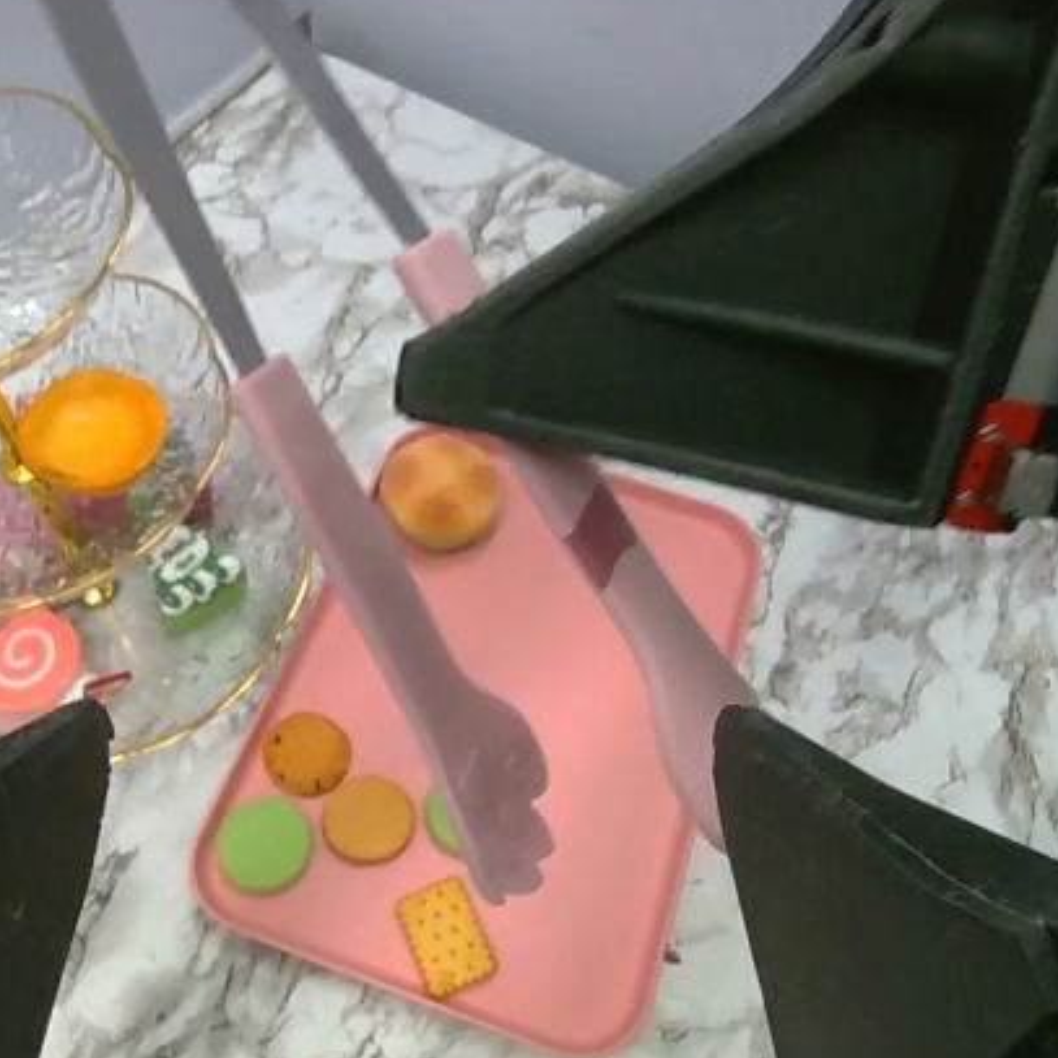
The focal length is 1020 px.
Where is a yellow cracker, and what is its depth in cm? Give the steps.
Position in the image: (451, 944)
Edge pixels: (426, 890), (466, 986)
Span in the image = √((466 − 426)² + (986 − 890)²) = 104 px
True span ≈ 4.6 cm
Depth = focal length × true span ÷ span in the image = 1020 × 4.6 ÷ 104 = 45.1 cm
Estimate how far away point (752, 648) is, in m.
0.550
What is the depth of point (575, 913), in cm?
47.5
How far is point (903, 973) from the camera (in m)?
0.088
